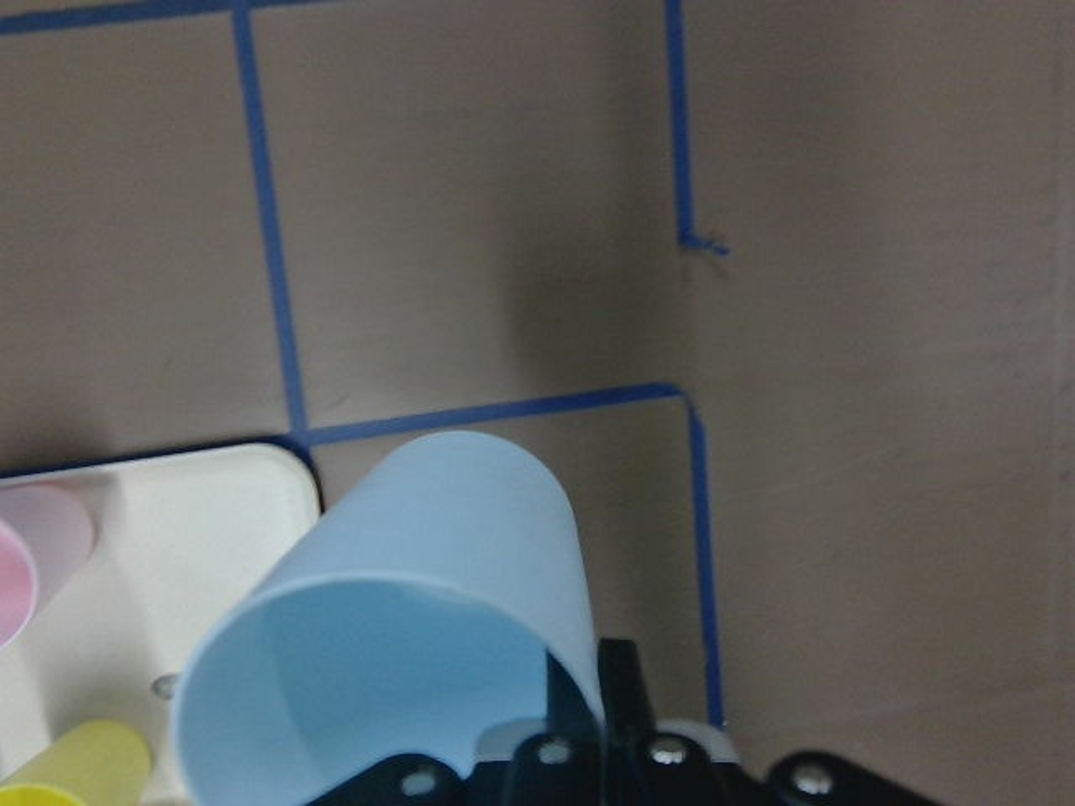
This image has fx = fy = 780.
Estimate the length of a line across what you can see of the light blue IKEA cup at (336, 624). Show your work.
Real span: about 7.6 cm
Edge pixels: (196, 650), (583, 580)
Span in pixels = sqrt((583 - 196)^2 + (650 - 580)^2) = 393 px
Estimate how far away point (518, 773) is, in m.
0.109
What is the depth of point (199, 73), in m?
0.437
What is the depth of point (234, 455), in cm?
44.7
